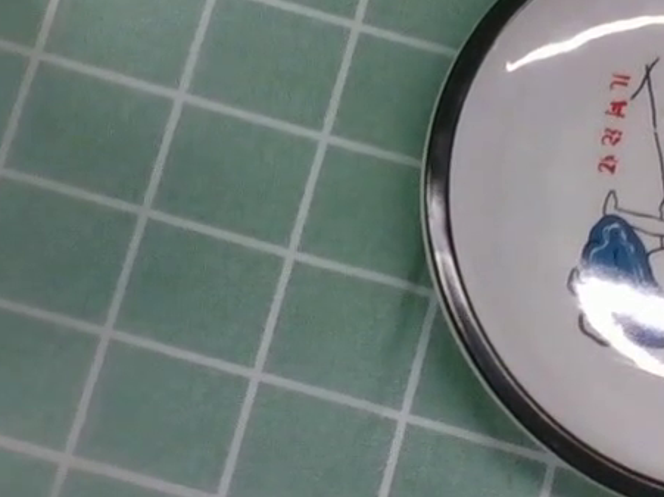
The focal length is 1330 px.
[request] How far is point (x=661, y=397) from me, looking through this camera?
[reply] approx. 0.417 m
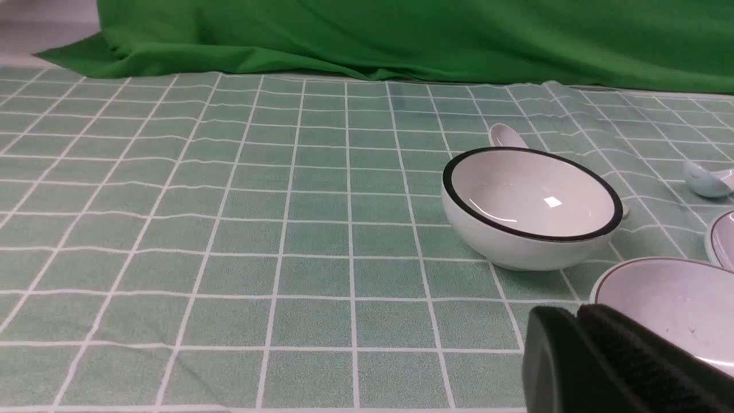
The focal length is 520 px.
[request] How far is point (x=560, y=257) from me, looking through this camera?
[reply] approx. 0.307 m
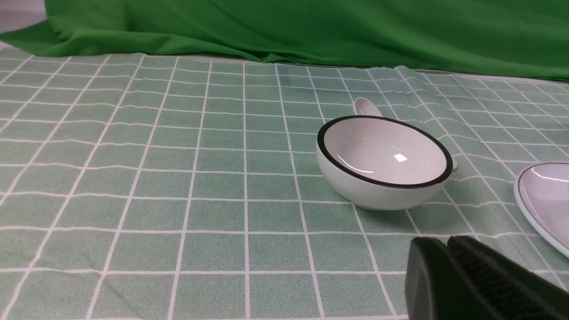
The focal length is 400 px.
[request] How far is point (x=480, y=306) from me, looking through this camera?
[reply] approx. 0.084 m
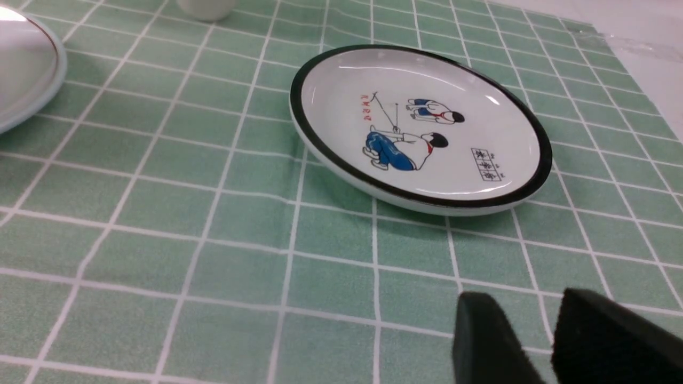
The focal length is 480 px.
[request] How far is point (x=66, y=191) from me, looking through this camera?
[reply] approx. 0.268 m
